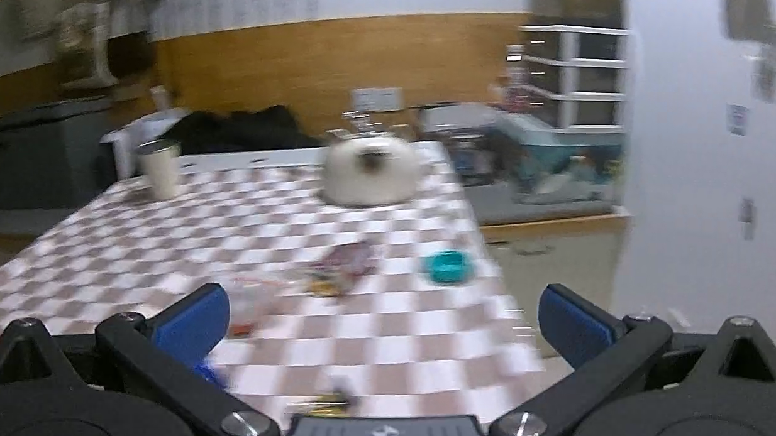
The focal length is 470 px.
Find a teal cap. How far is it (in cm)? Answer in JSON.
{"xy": [446, 266], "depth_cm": 54.7}
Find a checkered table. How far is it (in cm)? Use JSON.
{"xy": [70, 255], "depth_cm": 61.0}
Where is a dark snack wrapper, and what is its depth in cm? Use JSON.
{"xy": [346, 264], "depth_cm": 50.9}
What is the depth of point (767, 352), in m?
0.067
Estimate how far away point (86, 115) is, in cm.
153.1
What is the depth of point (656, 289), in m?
1.083
